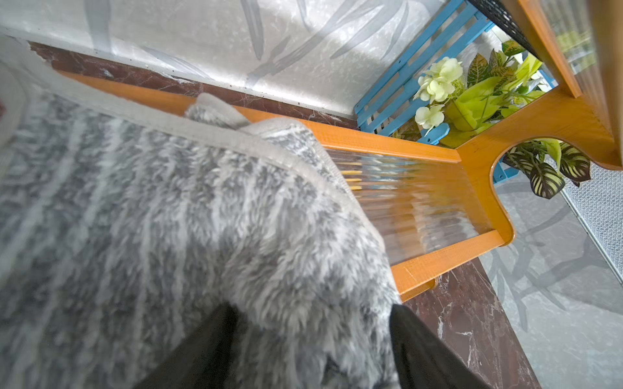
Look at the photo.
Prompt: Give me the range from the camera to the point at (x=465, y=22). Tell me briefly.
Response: About 349 mm.

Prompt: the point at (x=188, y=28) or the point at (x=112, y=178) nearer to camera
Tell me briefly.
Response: the point at (x=112, y=178)

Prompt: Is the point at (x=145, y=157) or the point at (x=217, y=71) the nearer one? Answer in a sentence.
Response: The point at (x=145, y=157) is nearer the lens.

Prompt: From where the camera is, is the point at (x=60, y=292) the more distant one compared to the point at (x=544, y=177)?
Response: No

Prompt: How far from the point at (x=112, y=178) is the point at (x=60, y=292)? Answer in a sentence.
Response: They're about 42 mm apart.

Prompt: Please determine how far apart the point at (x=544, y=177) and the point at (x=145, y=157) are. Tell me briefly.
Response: Around 520 mm, point to point.

